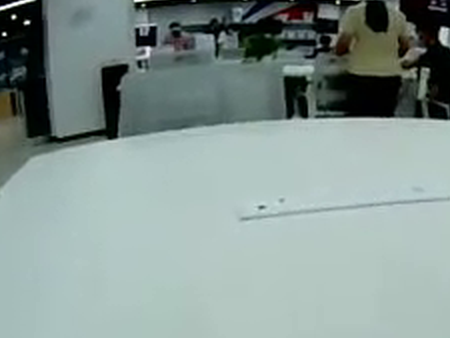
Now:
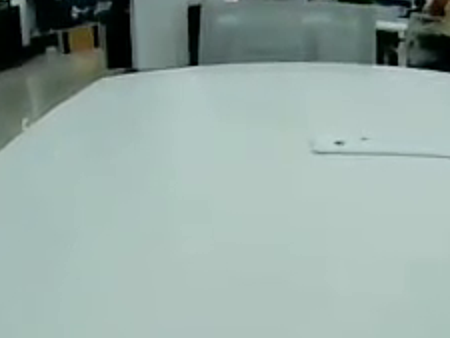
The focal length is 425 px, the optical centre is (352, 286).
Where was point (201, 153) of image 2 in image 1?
[144, 226]
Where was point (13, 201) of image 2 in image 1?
out of view
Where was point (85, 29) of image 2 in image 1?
[2, 96]
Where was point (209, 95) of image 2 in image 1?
[133, 171]
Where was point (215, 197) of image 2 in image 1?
[166, 266]
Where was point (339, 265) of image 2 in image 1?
[278, 311]
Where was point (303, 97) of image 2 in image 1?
[224, 161]
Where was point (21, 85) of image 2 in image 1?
out of view
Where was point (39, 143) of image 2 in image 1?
out of view
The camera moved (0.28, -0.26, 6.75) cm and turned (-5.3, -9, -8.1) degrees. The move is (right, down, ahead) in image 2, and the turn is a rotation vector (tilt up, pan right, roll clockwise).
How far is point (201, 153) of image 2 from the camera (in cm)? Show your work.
Same point in image 1: (144, 226)
Lens distortion: too large to triangulate
Depth by eye ≈ 40.9 cm
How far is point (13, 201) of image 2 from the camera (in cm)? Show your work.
Same point in image 1: out of view, so can't triangulate
Depth by eye ≈ 32.0 cm
